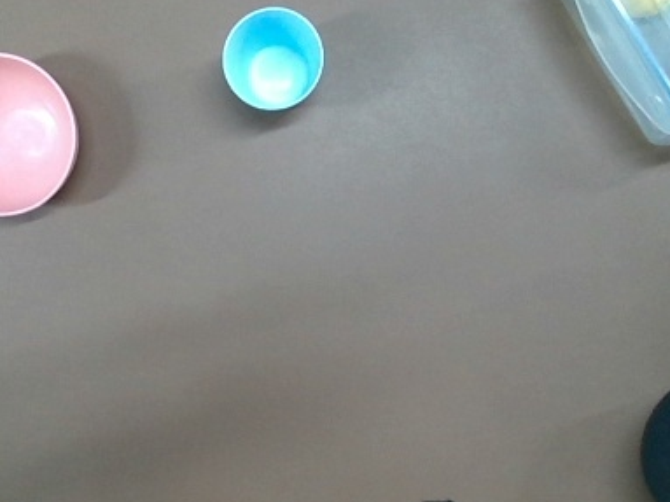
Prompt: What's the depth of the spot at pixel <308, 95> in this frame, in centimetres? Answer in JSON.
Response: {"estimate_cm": 55.8}

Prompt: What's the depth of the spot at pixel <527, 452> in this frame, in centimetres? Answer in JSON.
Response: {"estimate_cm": 63.3}

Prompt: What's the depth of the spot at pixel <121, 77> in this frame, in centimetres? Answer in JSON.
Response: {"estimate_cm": 59.2}

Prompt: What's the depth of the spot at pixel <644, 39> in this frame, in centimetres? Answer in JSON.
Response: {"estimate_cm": 57.5}

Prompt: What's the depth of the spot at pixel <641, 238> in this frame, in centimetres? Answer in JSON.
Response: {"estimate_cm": 61.9}

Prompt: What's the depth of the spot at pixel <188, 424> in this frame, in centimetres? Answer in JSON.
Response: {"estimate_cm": 62.0}

